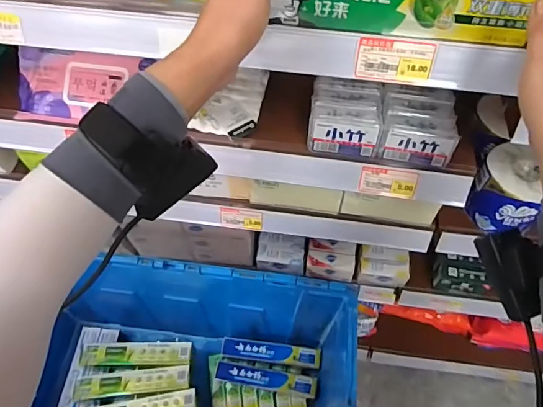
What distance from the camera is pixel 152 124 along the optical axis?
277mm

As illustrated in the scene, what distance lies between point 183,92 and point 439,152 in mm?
334

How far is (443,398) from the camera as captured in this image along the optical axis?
1215mm

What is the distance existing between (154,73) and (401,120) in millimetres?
325

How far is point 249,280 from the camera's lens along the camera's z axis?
2.163 feet

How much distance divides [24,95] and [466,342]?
3.773ft

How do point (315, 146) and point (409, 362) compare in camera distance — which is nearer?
point (315, 146)

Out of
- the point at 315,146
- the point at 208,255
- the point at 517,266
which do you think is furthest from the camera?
the point at 208,255

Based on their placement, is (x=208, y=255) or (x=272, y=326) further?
(x=208, y=255)

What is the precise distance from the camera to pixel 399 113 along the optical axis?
0.51 metres

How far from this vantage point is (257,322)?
822 mm

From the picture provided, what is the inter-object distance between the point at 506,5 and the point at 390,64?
0.344 feet

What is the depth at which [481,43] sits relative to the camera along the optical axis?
14.89 inches

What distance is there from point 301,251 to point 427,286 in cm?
28.3

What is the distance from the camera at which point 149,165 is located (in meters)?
0.28

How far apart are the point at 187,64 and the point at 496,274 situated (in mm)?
287

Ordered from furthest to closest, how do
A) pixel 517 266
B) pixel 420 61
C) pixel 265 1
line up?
pixel 420 61 → pixel 517 266 → pixel 265 1

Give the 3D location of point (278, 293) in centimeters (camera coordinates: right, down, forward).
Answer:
(1.1, 14.4, 69.3)

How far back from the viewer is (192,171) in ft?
1.11

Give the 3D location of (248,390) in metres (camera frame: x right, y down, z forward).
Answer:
(-0.043, 0.351, 0.823)

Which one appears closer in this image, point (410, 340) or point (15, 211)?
point (15, 211)

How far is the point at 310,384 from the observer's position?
30.70 inches

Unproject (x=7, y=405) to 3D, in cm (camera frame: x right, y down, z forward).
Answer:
(-14.3, 10.9, 23.9)
